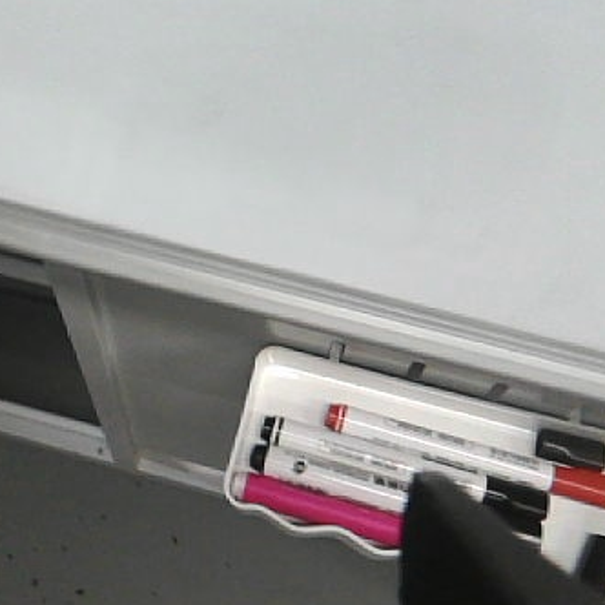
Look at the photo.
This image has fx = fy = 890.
How far left or right of the fingertips is the marker seen at (585, 485)? Answer in a sentence.
The lateral shift required before the jaws line up with the marker seen at (585, 485) is 0.193 m to the right.

How far past the fingertips, in the pointing direction, is the marker seen at (585, 485)? Answer in a sentence.
In the pointing direction, the distance still to close between the jaws and the marker seen at (585, 485) is 0.280 m.

